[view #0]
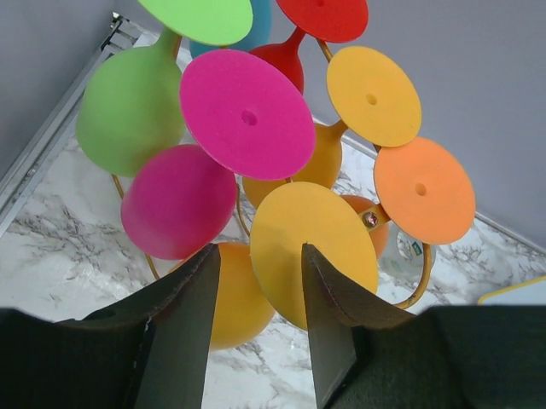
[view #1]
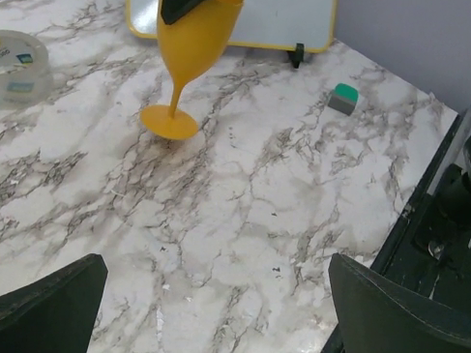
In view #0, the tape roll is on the right.
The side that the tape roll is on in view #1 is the left.
